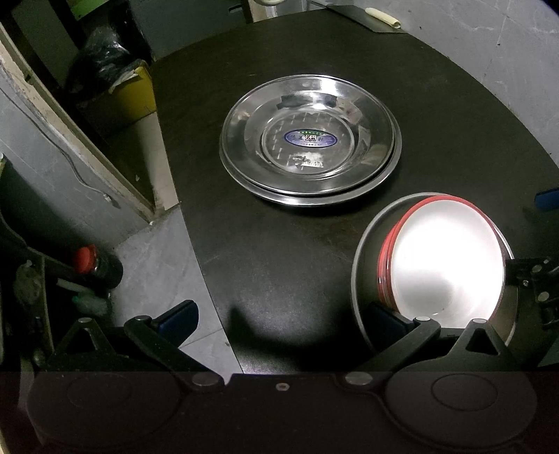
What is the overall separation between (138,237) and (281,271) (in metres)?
1.16

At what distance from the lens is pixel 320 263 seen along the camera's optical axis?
20.4 centimetres

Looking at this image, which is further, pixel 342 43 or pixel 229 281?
pixel 342 43

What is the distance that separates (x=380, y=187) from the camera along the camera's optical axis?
0.732ft

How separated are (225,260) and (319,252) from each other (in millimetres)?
78

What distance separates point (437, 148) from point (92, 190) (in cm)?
106.7

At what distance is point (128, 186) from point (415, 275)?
109.7cm

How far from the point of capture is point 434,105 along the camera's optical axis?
26.1cm

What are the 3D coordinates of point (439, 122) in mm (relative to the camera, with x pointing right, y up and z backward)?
(187, 141, -249)

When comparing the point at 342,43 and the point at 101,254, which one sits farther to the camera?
the point at 101,254

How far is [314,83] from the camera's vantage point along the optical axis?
0.809 ft

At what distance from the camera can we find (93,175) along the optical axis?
0.76 m

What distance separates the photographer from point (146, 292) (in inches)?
40.16

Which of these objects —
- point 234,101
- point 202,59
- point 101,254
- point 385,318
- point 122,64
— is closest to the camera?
point 385,318

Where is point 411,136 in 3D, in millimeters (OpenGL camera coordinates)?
(139, 113, -243)

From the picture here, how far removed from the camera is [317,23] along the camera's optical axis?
0.38 metres

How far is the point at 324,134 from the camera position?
244 millimetres

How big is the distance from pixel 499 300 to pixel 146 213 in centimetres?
125.2

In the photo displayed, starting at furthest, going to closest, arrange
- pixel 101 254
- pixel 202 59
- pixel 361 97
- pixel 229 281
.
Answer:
pixel 101 254
pixel 202 59
pixel 361 97
pixel 229 281

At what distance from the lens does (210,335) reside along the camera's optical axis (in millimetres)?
925

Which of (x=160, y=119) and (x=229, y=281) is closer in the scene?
(x=229, y=281)

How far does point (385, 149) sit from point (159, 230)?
1136 millimetres

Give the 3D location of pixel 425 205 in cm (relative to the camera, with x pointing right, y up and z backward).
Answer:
(8.2, 2.0, -13.4)
